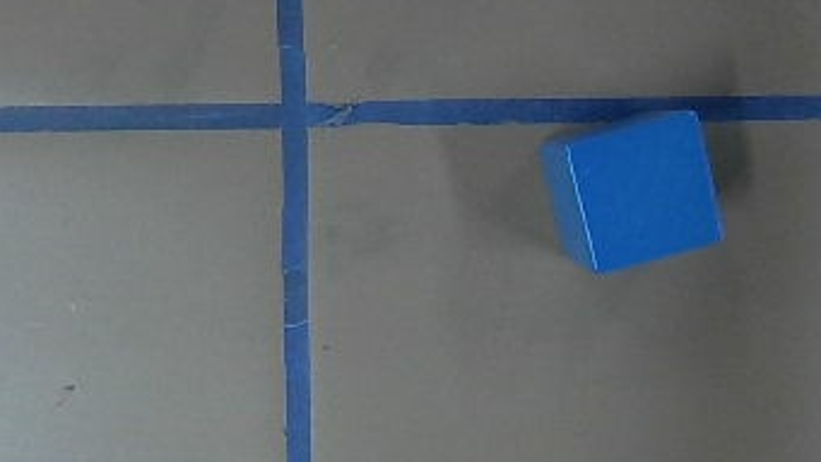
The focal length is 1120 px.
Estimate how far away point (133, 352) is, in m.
0.461
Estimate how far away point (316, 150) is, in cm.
44.9
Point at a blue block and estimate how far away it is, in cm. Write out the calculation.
Pixel: (634, 196)
Edge pixels: (616, 123), (650, 258)
Apparent size = sqrt((650 - 616)^2 + (258 - 123)^2) = 139 px
Physical size: about 5.1 cm
Depth = focal length * physical size / apparent size = 1120 * 5.1 / 139 = 41.1 cm
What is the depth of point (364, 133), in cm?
44.8
